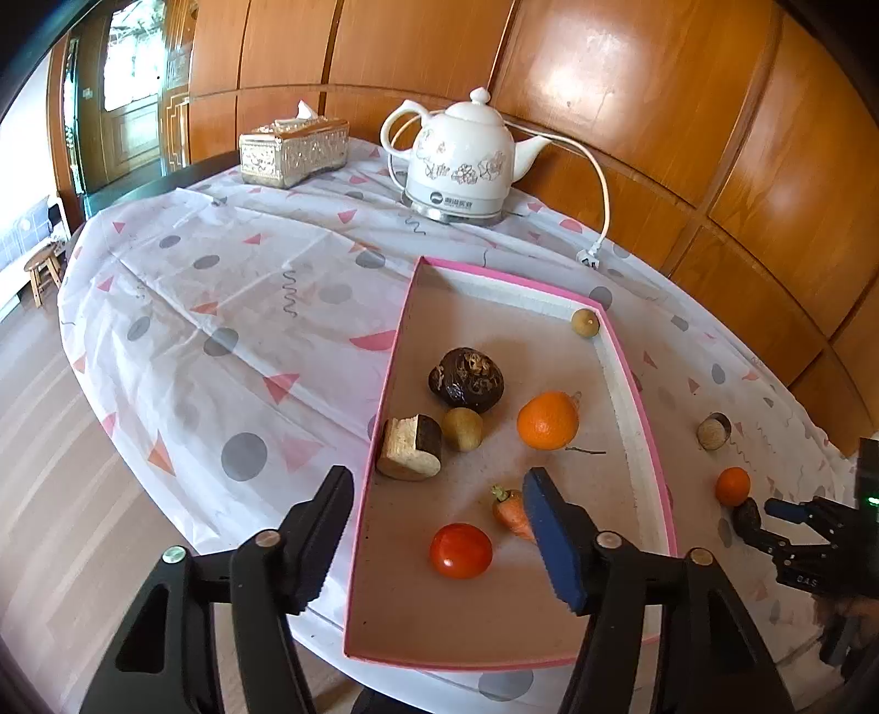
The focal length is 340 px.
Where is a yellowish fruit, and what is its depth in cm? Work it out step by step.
Pixel: (462, 425)
Opposite edges: (462, 407), (462, 451)
Apparent size = 451 − 407 = 44 px
Physical size ≈ 2.5 cm
Distance from the camera = focal length × physical size ÷ apparent size = 340 × 2.5 ÷ 44 = 19.3 cm
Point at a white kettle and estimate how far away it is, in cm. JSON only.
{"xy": [465, 160], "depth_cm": 35.2}
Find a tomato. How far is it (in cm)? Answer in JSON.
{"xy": [459, 546], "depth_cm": 14.5}
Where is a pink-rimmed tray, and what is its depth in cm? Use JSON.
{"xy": [410, 615], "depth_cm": 13.7}
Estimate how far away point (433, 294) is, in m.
0.296
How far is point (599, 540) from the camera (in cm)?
7.0
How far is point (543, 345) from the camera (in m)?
0.286
